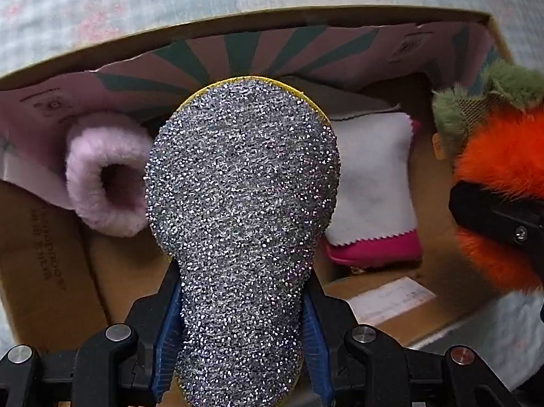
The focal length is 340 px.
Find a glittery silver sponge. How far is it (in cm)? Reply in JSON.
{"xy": [243, 168], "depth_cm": 9.6}
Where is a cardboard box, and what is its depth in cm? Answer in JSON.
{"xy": [70, 281], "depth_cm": 18.1}
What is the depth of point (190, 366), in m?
0.086
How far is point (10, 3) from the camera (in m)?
0.229
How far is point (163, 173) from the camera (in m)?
0.098
